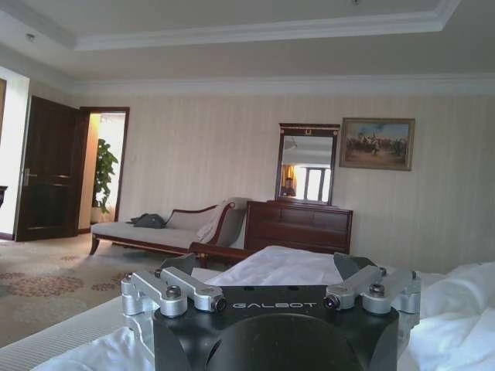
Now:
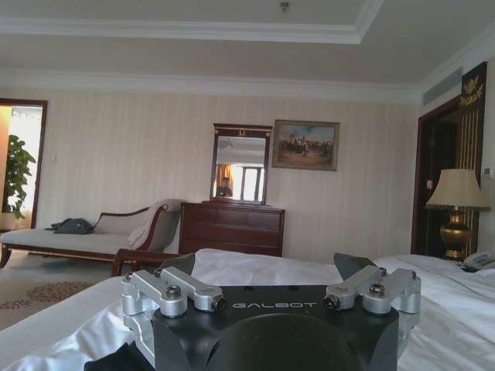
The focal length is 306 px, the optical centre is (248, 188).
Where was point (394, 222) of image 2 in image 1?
[481, 229]
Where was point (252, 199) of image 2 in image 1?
[316, 200]
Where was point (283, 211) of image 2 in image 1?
[351, 212]
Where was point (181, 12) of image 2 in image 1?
[250, 16]
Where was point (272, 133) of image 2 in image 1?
[340, 131]
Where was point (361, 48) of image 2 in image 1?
[443, 35]
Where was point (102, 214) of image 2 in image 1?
[174, 211]
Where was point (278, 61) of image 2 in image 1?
[347, 57]
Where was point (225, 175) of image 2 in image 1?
[288, 176]
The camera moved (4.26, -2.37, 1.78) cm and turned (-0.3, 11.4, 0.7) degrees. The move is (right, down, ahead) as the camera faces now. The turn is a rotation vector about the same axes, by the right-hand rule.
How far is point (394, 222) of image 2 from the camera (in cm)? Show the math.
Match in image 1: (481, 229)
Lens distortion: small
Corrected for the turn = (481, 229) rotated by (0.3, -11.4, -0.7) degrees = (397, 221)
Disparity in x = 397 − 394 = 3 px, too small to triangulate
Depth ≈ 351.4 cm
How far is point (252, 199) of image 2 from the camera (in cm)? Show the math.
Match in image 1: (316, 200)
Lens distortion: small
Corrected for the turn = (316, 200) rotated by (0.3, -11.4, -0.7) degrees = (254, 198)
Disparity in x = 254 − 252 = 2 px, too small to triangulate
Depth ≈ 363.8 cm
